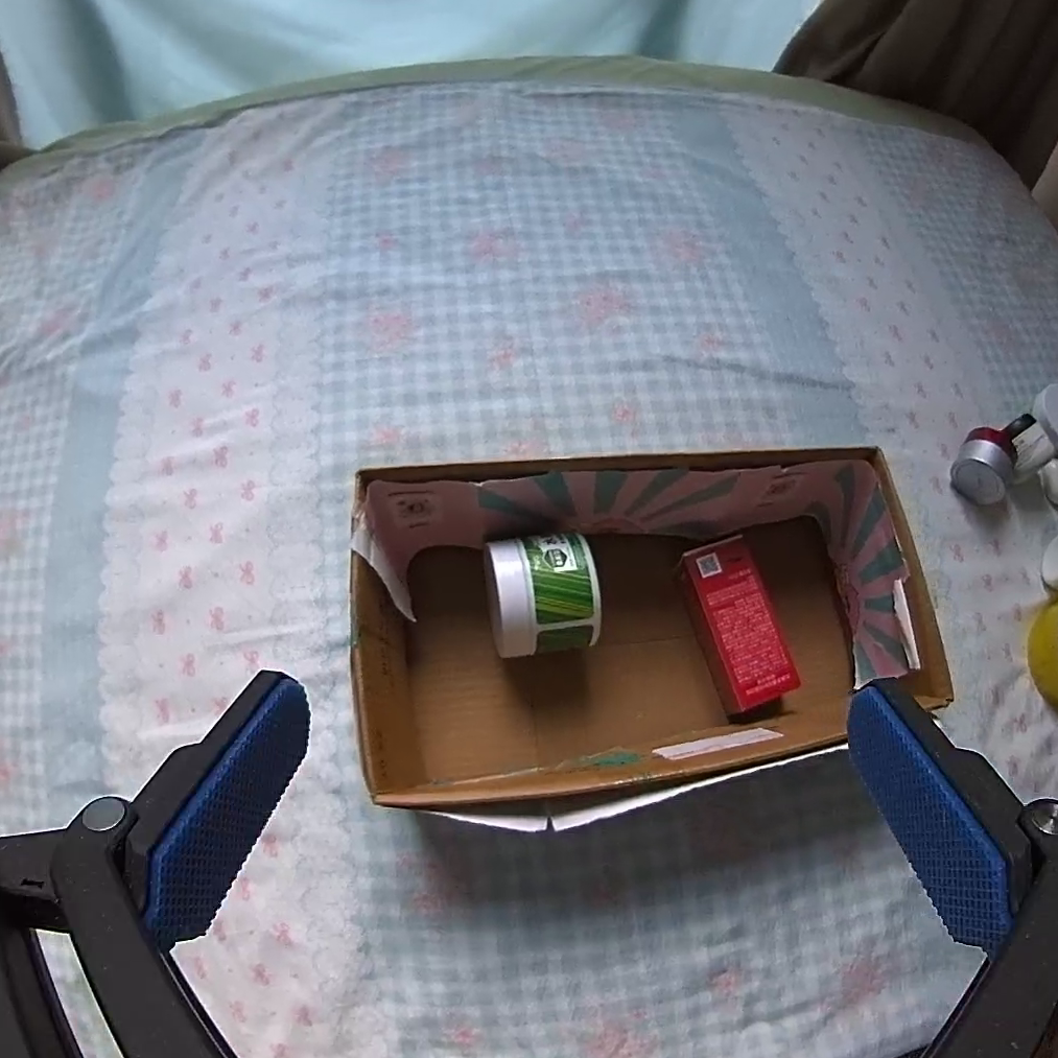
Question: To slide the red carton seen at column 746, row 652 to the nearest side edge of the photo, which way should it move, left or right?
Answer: right

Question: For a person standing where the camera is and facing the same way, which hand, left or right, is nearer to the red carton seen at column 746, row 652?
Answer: right

